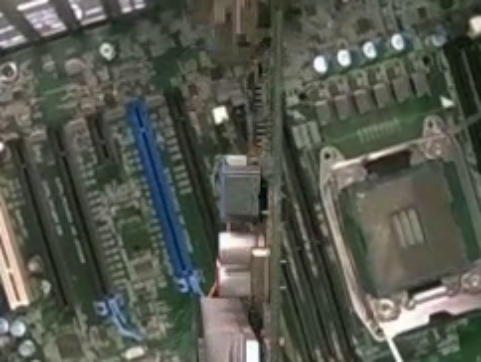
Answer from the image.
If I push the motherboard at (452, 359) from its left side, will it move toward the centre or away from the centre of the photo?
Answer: Away from the centre.
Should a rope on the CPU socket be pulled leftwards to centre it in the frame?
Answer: Yes.
